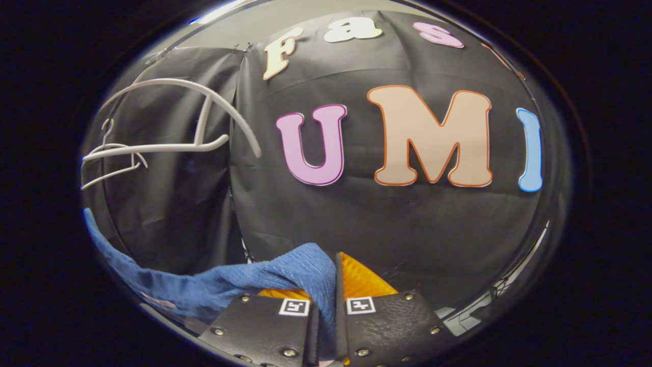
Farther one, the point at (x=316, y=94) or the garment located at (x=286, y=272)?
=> the point at (x=316, y=94)
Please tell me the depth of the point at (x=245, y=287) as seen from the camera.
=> 0.084m
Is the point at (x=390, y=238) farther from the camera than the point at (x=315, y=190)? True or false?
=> false
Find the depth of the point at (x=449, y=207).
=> 0.347m
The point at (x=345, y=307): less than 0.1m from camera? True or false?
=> true
